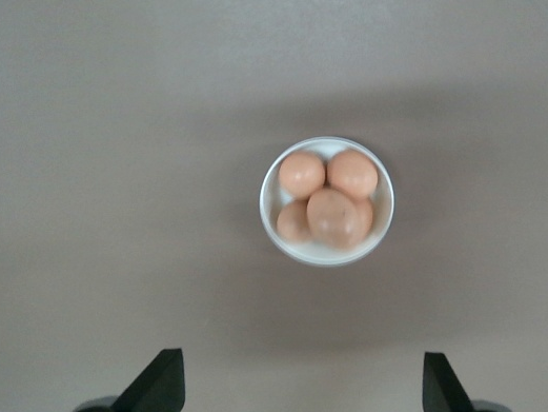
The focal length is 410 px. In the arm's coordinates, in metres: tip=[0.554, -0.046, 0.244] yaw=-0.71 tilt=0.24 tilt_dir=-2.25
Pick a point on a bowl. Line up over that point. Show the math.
Bowl: pixel (380, 233)
Where the gripper would land: (316, 205)
Offset right in the picture ≈ 0.057 m
Offset up in the picture ≈ -0.035 m
Picture right, in the arm's axes = (cos(yaw), sin(yaw)) = (cos(-0.71), sin(-0.71)) = (0.758, -0.652)
Picture up, in the arm's axes = (-sin(yaw), cos(yaw)) = (0.652, 0.758)
Move = offset right × picture right + offset up × picture up = 0.057 × (0.758, -0.652) + (-0.035) × (0.652, 0.758) = (0.020, -0.064) m
New position = tip + move = (0.554, -0.046) + (0.020, -0.064) = (0.574, -0.110) m
Distance to move = √(0.020² + (-0.064)²) = 0.067 m
Lined up before the move (within 0.02 m)? 0.067 ≥ 0.02, so no
